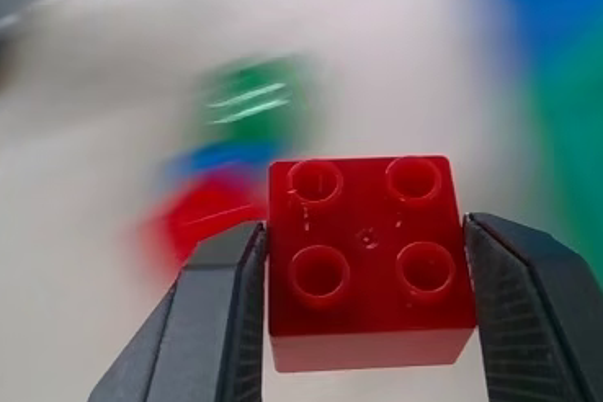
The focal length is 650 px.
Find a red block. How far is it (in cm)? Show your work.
Pixel: (370, 259)
Edge pixels: (364, 157), (374, 366)
Size in pixels = sqrt((374 - 364)^2 + (366 - 157)^2) = 209 px
Real size: about 3.4 cm
Depth = focal length * real size / size in pixels = 650 * 3.4 / 209 = 10.6 cm
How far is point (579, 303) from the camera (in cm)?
7.0
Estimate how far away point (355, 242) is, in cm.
10.1
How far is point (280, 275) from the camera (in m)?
0.098
